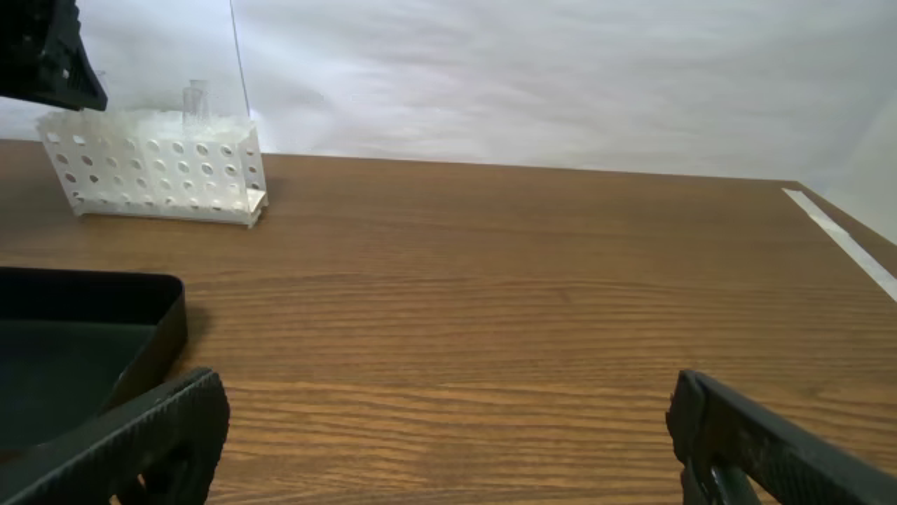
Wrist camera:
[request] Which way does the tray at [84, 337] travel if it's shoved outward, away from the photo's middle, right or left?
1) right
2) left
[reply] 2
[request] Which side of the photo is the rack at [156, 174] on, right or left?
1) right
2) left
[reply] 2
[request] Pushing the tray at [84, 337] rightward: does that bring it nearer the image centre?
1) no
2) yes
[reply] 2
